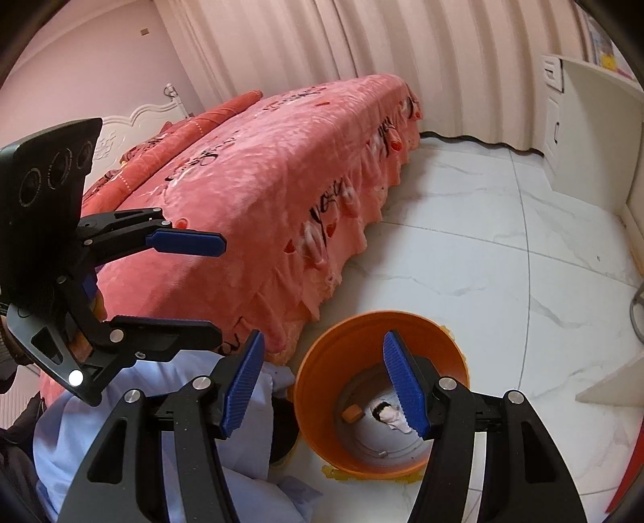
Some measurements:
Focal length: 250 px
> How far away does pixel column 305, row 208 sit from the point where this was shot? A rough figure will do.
Around 0.53 m.
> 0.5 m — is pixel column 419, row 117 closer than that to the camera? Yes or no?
no
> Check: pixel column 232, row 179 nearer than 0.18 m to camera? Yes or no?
no
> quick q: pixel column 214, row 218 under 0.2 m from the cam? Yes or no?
no
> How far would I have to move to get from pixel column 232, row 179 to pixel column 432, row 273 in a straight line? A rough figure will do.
They're about 0.65 m apart.
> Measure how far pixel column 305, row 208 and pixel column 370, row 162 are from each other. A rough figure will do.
It comes to 0.33 m.
